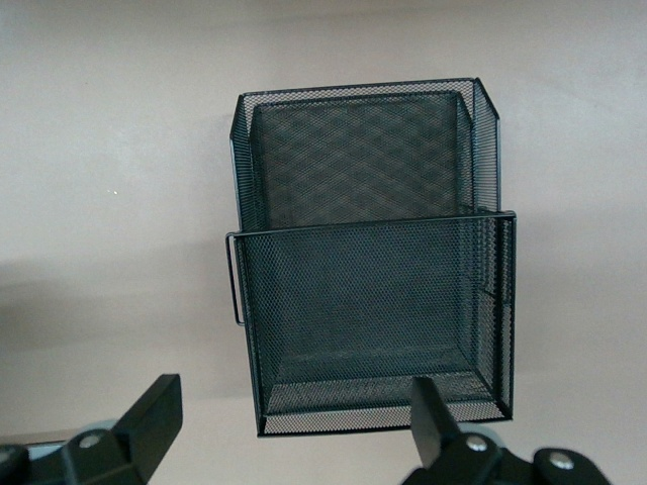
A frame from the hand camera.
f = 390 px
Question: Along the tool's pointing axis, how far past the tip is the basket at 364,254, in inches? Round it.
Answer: 13 inches

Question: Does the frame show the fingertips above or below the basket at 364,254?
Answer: below

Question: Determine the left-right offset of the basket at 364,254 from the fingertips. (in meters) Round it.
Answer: 0.06 meters right

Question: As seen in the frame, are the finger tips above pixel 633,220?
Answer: no

